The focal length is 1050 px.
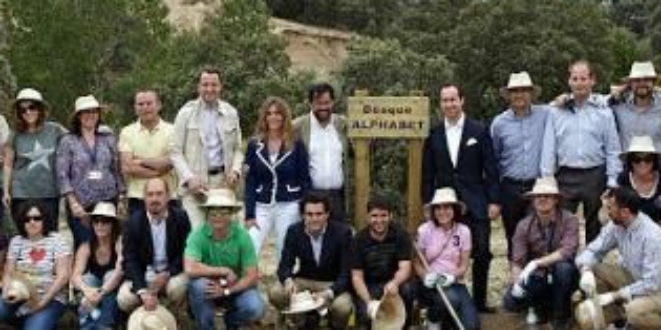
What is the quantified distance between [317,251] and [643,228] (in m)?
2.39

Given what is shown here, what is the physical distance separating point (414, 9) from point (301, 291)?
43.2 metres

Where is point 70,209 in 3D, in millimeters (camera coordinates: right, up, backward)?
(-1979, -335, -8097)

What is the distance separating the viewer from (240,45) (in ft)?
86.6

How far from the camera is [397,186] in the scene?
19.7m

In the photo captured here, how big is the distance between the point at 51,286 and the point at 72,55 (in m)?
17.6

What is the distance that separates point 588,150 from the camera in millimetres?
7885

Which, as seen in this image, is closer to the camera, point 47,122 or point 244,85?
point 47,122

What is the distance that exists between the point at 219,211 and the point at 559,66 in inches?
1173

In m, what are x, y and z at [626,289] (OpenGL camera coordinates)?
(2.07, -0.87, -7.25)

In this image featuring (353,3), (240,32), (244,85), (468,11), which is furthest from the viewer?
(353,3)

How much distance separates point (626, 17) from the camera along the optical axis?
7570 centimetres

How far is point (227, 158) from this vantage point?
847 centimetres

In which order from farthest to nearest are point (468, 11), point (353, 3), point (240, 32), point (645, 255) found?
1. point (353, 3)
2. point (468, 11)
3. point (240, 32)
4. point (645, 255)

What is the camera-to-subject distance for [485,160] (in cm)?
805

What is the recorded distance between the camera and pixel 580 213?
8.11 metres

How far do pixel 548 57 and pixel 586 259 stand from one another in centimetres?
2917

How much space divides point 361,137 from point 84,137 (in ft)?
7.14

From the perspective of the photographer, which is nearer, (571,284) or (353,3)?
(571,284)

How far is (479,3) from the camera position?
1489 inches

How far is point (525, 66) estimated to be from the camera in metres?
35.5

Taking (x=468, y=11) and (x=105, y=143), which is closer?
(x=105, y=143)

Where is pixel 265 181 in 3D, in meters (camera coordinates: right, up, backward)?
(-0.50, -0.13, -8.16)
